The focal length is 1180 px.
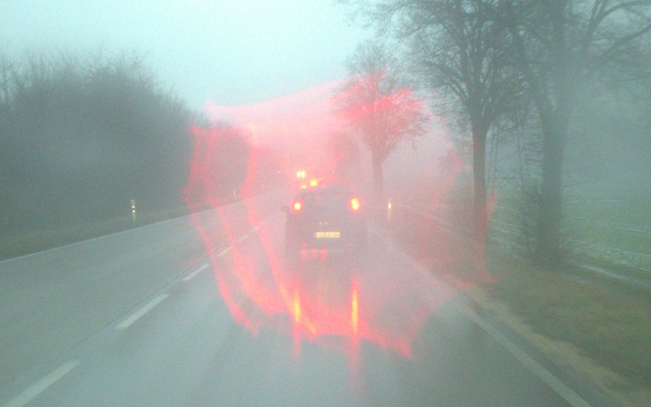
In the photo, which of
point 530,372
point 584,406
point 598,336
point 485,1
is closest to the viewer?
point 584,406

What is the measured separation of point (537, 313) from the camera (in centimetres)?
1397

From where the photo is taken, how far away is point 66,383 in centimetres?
940

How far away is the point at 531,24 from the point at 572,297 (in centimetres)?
1178

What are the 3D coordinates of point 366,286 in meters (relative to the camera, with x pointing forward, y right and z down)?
(22.42, 0.79, 1.57)

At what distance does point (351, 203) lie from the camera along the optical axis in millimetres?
22522

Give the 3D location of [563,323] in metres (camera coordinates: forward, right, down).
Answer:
(13.22, 2.67, 1.34)

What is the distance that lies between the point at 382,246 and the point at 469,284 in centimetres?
431

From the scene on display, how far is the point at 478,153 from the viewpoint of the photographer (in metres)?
38.5

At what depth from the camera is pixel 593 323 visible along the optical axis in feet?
41.4

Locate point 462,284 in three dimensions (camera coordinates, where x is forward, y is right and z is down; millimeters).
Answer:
(18058, 2090, 1222)

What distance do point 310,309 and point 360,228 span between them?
1.82 m

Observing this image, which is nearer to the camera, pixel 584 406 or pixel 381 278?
pixel 584 406

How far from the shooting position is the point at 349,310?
73.7 feet

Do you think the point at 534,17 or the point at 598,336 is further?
the point at 534,17

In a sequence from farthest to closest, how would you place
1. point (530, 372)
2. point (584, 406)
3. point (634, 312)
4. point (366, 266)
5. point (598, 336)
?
1. point (366, 266)
2. point (634, 312)
3. point (598, 336)
4. point (530, 372)
5. point (584, 406)

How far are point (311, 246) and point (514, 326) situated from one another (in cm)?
978

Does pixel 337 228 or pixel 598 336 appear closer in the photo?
pixel 598 336

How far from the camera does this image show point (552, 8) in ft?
75.2

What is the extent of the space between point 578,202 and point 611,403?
63.7 feet

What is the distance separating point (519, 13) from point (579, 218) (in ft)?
19.4

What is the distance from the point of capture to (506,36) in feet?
89.2

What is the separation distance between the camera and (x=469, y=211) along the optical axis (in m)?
38.9
